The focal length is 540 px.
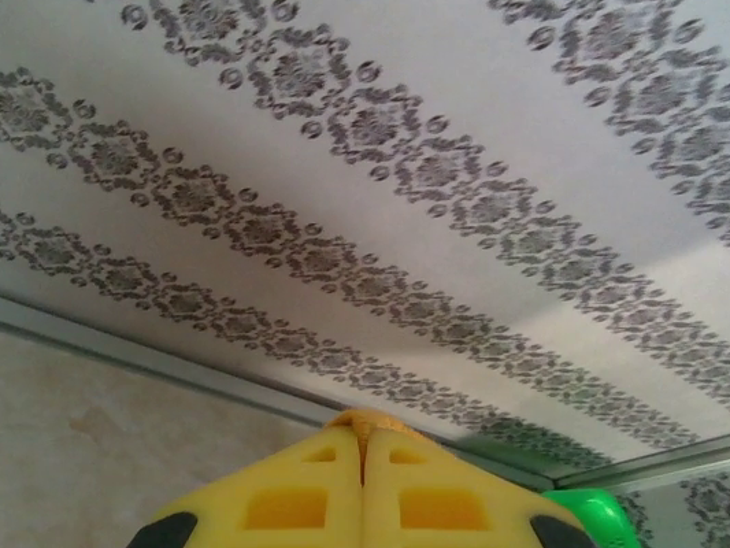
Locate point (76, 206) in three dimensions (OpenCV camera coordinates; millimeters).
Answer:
(-217, -51, 398)

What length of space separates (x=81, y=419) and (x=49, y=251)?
0.148 metres

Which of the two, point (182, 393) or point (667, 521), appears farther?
point (667, 521)

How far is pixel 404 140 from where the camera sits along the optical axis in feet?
1.169

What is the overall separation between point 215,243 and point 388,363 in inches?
10.12

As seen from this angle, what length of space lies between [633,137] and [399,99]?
0.530ft

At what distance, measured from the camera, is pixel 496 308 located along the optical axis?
52.1 cm

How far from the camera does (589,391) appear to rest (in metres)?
0.673

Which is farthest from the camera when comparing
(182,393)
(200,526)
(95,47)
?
(182,393)

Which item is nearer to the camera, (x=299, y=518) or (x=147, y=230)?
(x=299, y=518)

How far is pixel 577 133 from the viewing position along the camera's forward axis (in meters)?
0.354

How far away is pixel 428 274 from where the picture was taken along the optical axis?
47.6 centimetres

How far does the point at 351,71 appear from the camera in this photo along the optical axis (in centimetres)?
31.4

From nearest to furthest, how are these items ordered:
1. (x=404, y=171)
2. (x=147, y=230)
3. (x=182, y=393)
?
(x=404, y=171) → (x=147, y=230) → (x=182, y=393)

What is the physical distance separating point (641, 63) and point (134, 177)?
13.26 inches

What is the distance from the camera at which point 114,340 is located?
51.9cm

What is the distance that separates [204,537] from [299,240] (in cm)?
38.2

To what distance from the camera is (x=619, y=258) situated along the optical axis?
1.514 ft

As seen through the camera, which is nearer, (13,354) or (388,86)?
(388,86)

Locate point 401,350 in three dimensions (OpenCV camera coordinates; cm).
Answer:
(4.0, 8.2, 58.4)

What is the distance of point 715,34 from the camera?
299 mm

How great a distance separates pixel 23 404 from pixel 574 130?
47.4 cm

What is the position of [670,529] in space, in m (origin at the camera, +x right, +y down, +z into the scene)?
(0.460, 0.384, 0.817)
